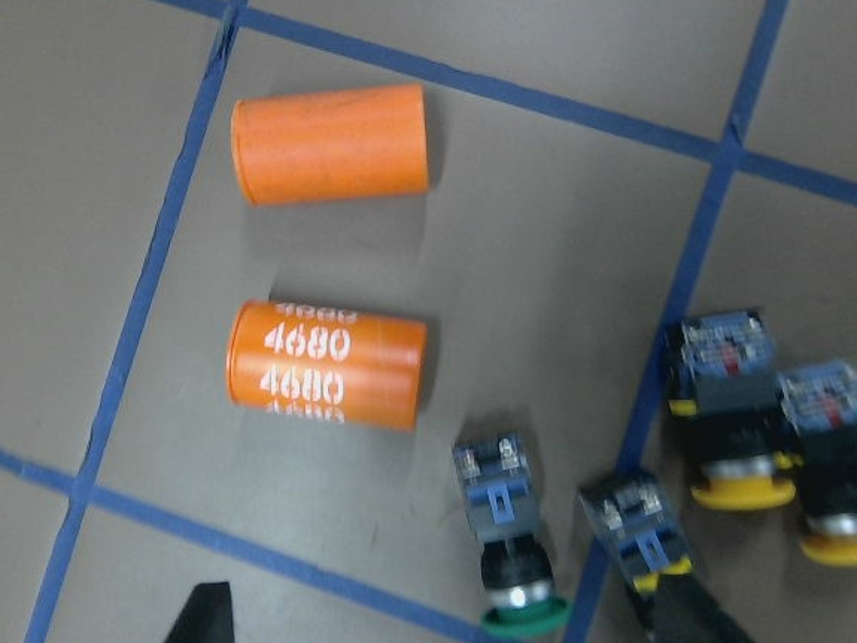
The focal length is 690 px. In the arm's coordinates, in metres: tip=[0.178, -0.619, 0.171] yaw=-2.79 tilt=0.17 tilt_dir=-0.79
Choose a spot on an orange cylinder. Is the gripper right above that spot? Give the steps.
Orange cylinder: pixel (348, 142)
Where the gripper would land: (439, 483)
Offset right in the image ≈ -0.034 m
Offset up in the image ≈ 0.148 m
Image right, in the arm's axes = (cos(yaw), sin(yaw)) = (cos(-2.79), sin(-2.79)) = (-0.939, -0.344)
Image up, in the arm's axes = (-sin(yaw), cos(yaw)) = (0.344, -0.939)
Move = offset right * image right + offset up * image up = -0.034 * (-0.939, -0.344) + 0.148 * (0.344, -0.939) = (0.083, -0.127) m
Target = tip + move = (0.178, -0.619) + (0.083, -0.127) = (0.261, -0.746) m
Length of the move = sqrt(0.083^2 + (-0.127)^2) = 0.152 m
Lined up (within 0.02 m)? 0.152 >= 0.02, so no
